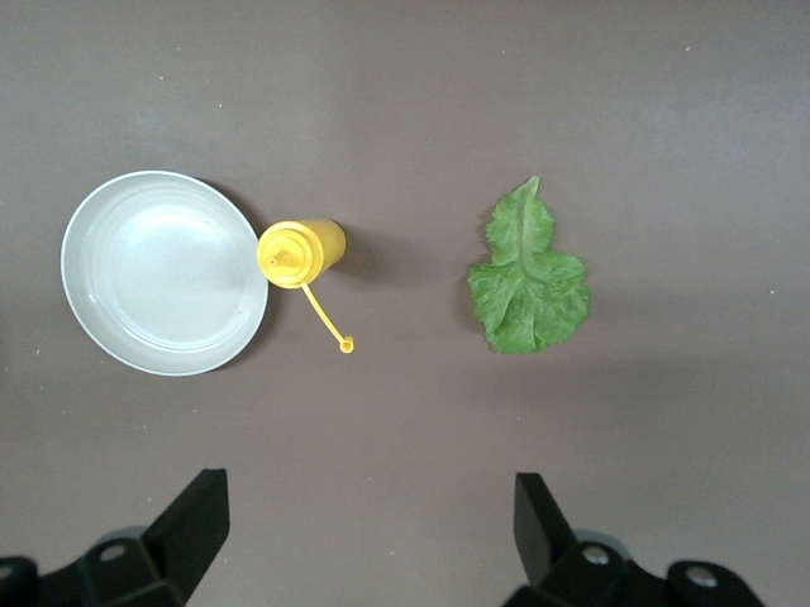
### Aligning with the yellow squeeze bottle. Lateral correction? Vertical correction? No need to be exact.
left 6 cm, up 8 cm

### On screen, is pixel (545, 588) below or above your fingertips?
below

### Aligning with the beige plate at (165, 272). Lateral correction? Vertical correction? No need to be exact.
left 23 cm, up 6 cm

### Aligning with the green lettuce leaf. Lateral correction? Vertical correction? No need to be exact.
right 13 cm, up 6 cm

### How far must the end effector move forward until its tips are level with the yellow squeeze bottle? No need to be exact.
18 cm

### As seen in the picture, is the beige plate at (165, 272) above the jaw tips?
yes

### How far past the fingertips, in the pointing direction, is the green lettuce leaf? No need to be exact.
31 cm

